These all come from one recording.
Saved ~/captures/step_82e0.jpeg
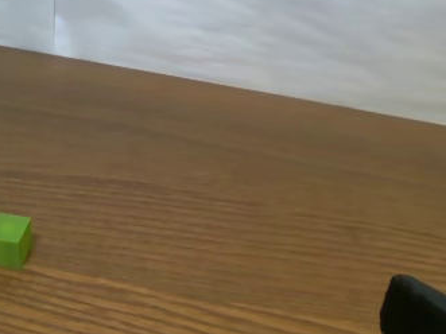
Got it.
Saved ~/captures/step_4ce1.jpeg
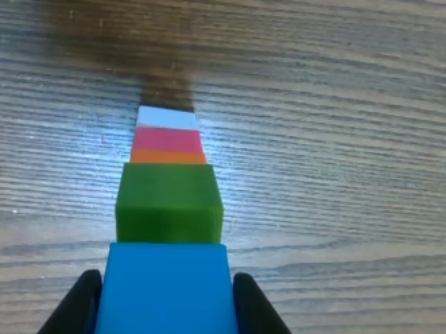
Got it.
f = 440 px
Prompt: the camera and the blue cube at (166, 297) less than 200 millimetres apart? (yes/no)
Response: Yes.

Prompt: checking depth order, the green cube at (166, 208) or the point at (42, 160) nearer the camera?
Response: The green cube at (166, 208).

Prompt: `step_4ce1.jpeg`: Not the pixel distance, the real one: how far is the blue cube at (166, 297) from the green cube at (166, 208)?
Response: 31 millimetres.

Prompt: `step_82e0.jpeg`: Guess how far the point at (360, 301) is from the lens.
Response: 350 millimetres.

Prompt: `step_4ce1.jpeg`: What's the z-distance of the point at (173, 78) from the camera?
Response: 195 millimetres.

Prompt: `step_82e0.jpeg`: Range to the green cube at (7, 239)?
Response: 287 millimetres.

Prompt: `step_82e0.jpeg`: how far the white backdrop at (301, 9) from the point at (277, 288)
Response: 391 millimetres.

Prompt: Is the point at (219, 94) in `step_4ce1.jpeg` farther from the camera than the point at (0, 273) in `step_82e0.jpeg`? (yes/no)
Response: No.

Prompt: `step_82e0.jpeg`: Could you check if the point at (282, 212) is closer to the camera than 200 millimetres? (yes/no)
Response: No.

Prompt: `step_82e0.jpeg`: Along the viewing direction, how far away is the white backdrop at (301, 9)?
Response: 587 millimetres.

